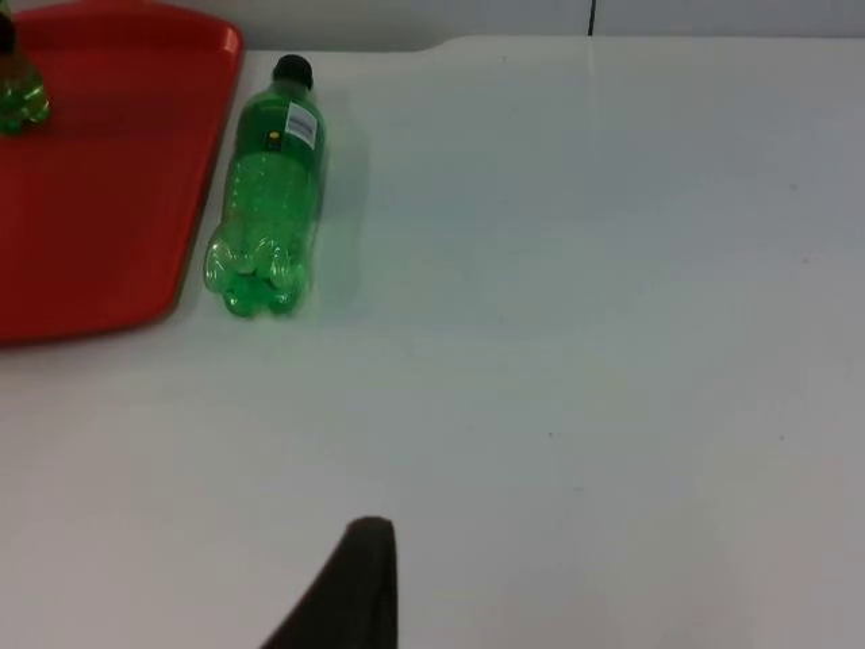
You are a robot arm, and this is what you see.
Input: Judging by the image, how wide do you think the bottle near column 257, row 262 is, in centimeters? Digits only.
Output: 5.8
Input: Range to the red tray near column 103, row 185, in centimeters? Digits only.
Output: 59.9
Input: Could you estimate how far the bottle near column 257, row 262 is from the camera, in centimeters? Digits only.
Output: 48.7
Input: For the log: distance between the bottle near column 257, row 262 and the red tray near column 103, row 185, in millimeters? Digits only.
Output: 187
